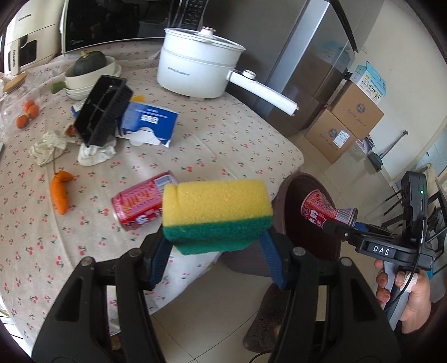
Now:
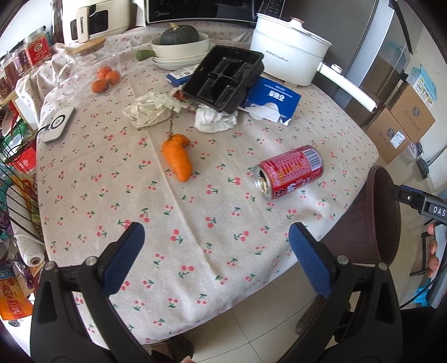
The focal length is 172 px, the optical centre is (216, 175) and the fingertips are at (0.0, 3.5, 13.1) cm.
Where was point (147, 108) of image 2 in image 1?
[42, 148]
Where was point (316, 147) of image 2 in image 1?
[199, 167]
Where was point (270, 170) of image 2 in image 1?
[116, 203]
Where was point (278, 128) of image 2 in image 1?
[157, 152]
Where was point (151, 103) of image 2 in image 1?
[45, 143]
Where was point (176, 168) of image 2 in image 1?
[56, 203]
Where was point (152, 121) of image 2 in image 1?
[47, 159]
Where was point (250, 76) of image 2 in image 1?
[113, 106]
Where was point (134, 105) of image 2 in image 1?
[33, 146]
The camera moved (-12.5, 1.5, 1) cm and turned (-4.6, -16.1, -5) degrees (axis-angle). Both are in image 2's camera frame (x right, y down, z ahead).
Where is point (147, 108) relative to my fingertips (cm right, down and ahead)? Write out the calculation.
Same point in image 1: (42, 148)
Lens distortion: too large to triangulate
Estimated depth ≈ 22.8 cm
Right of the camera ≈ -10.1 cm
Down from the camera ≈ -10.0 cm
Offset = (right, down, depth) - fingertips = (-10.1, -10.0, 22.8) - (0.0, 3.5, 13.1) = (-10.1, -13.5, 9.7) cm
Is that point where the fingertips would close? no
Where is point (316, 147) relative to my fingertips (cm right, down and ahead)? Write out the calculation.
Same point in image 1: (199, 167)
Lens distortion: too large to triangulate
Estimated depth ≈ 27.7 cm
Right of the camera ≈ 18.6 cm
Down from the camera ≈ -5.2 cm
Offset = (right, down, depth) - fingertips = (18.6, -5.2, 27.7) - (0.0, 3.5, 13.1) = (18.6, -8.7, 14.6) cm
Is that point where the fingertips would close? no
